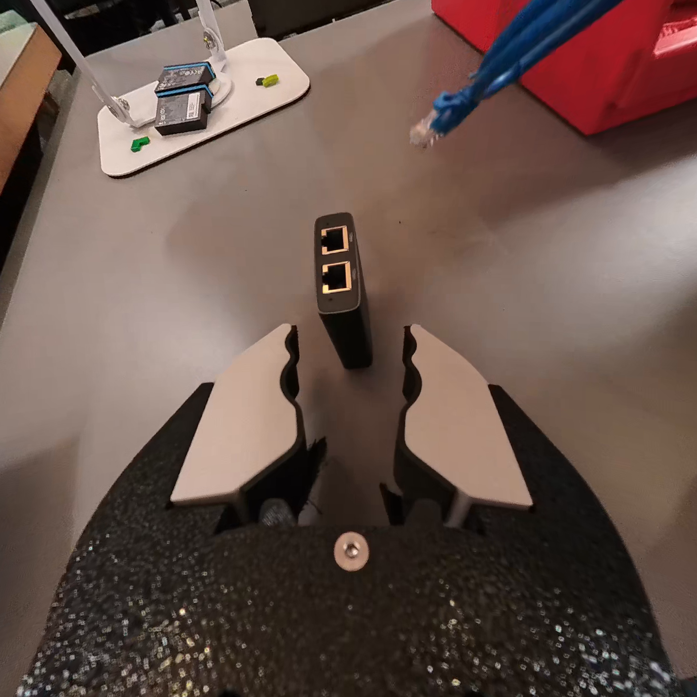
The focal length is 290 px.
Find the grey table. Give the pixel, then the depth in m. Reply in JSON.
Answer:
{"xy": [188, 264], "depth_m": 0.219}

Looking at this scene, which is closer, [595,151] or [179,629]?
[179,629]

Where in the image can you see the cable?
(490,83)

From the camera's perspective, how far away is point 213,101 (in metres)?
0.302

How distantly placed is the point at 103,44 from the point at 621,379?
229.8 cm

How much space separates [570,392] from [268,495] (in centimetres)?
14.5

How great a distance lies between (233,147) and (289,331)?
0.256 metres

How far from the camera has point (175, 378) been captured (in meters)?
0.179

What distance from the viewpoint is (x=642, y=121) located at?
20.5cm

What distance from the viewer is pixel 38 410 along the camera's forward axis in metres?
0.185

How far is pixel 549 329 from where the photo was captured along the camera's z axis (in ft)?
0.506

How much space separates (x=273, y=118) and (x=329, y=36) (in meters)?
0.157

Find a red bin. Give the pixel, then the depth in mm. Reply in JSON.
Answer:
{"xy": [584, 64], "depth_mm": 185}

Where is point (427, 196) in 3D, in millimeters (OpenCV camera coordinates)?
(57, -108, 208)

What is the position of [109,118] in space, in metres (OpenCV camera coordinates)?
(-0.273, -0.263, 0.333)

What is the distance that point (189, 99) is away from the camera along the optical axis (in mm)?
285

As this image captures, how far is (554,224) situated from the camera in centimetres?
18.1

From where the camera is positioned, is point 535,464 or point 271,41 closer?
point 535,464

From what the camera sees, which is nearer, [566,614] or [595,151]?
[566,614]

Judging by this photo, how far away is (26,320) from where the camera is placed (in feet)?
0.727
